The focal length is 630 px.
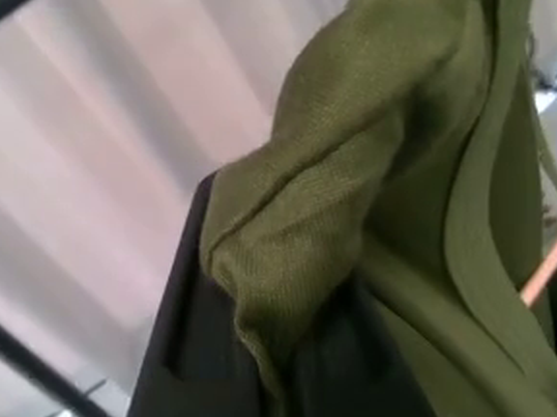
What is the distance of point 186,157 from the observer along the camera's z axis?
1319 millimetres

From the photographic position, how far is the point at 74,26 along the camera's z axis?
3.483ft

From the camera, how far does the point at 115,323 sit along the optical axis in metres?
1.50

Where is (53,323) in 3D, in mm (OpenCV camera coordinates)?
(-494, 254, 1330)

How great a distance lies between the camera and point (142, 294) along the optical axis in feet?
4.91

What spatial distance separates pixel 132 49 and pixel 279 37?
0.988ft

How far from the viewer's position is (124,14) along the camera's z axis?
110.7 cm

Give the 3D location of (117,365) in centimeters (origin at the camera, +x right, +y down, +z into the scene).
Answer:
(-38.9, 38.0, 147.6)

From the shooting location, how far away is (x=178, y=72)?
121.9cm

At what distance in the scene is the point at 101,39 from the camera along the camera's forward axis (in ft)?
3.62

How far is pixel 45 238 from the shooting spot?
130.0cm

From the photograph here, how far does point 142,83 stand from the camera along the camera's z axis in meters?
1.19

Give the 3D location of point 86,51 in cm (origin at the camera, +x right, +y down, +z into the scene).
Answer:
(-34.6, -28.3, 109.4)

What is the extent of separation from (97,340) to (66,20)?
2.459 ft
